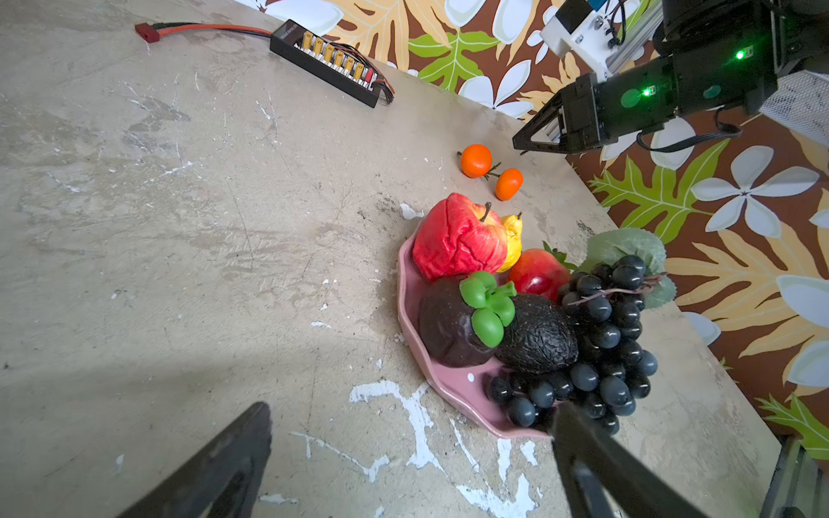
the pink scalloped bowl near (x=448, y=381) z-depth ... 21.0 centimeters
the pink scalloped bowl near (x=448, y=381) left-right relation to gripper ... Right
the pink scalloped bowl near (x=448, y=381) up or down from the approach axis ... Down
